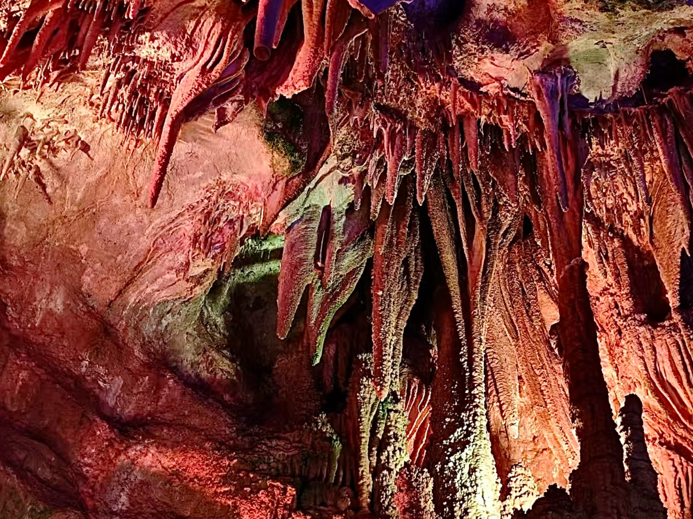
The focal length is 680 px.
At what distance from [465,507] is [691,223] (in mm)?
2868

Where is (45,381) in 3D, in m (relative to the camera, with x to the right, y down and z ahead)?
(-2.15, 0.88, 4.92)

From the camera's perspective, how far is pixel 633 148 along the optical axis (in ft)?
16.7

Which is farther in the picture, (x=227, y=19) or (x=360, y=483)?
(x=360, y=483)

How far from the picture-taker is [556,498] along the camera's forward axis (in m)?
3.57

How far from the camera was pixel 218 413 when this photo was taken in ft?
19.1

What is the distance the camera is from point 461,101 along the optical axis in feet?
15.1

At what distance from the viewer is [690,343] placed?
5372 mm

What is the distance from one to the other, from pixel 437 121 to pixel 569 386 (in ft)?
6.66

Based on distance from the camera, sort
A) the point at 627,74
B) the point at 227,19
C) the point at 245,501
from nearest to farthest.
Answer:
1. the point at 227,19
2. the point at 627,74
3. the point at 245,501

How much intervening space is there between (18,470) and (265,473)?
1888 millimetres

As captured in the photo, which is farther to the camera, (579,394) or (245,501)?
(245,501)

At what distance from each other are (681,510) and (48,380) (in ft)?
17.2

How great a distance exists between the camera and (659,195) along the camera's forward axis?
5345 millimetres

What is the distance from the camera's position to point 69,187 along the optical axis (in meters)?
5.02

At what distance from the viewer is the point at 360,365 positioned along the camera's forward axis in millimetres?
6263

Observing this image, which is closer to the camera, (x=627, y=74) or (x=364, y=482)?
(x=627, y=74)

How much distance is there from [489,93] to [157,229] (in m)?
2.77

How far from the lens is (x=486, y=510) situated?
5.17m

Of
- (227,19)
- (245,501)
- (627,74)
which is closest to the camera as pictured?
(227,19)

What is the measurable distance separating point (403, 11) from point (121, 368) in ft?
11.6

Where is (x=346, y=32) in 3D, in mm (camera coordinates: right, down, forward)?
(3, -1257, 3760)

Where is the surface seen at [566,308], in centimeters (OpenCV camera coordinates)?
(144, 32, 437)
